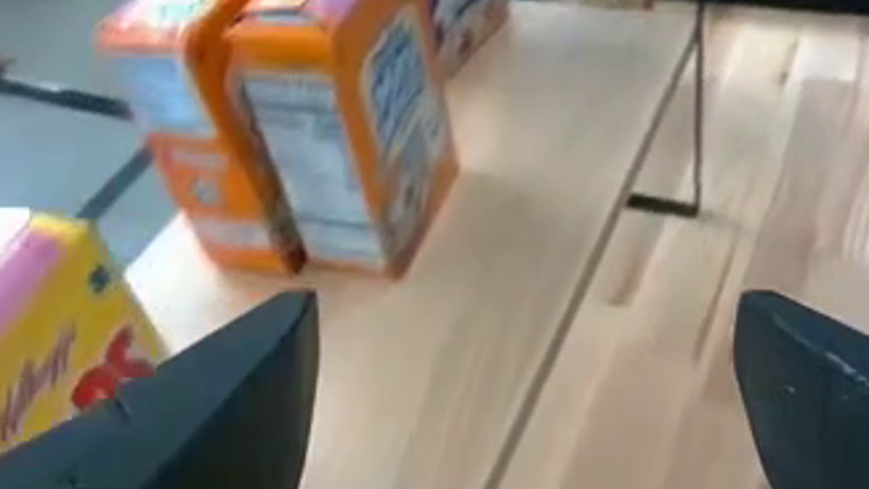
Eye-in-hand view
Q: Can you confirm the jaws are lined up with the orange box at (x=333, y=57) to within 3 centimetres?
A: No.
Q: Looking at the gripper, is the yellow box at (x=14, y=336) off to its left or its right?
A: left
Q: how far is the orange box at (x=333, y=57) in front of gripper along the direction its pointing
Report lengths in centimetres. A rough figure will do.
A: 18
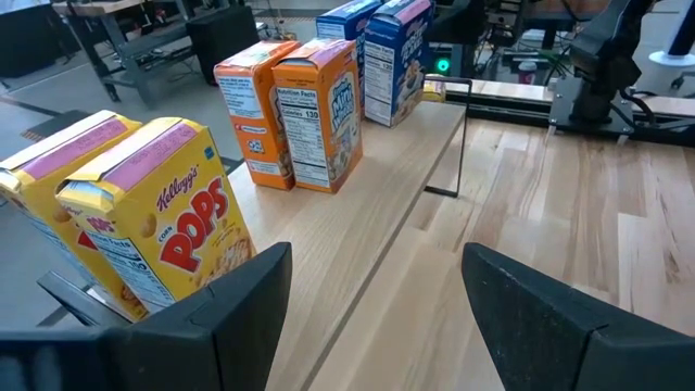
Q: Looking at the gripper, is the yellow box at (x=39, y=166) off to its left or its right?
A: left
Q: how far is the small blue cardboard cereal box at (x=402, y=20) in front of gripper along the direction its pointing
Report lengths in centimetres. A rough figure will do.
A: 26
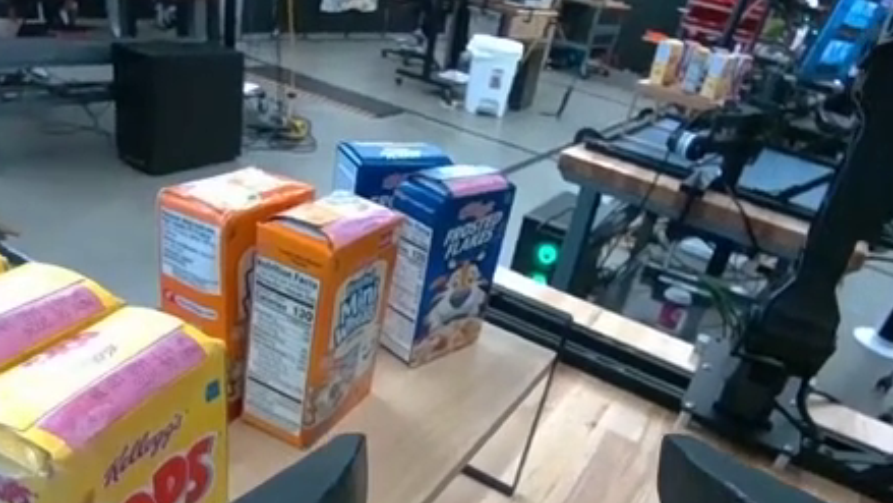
Q: Looking at the gripper, is the blue box at (x=454, y=196) off to its left or its right?
A: left
Q: how far is the blue box at (x=454, y=196) in front of gripper along the direction its pointing
Report lengths in centimetres. A rough figure will do.
A: 30
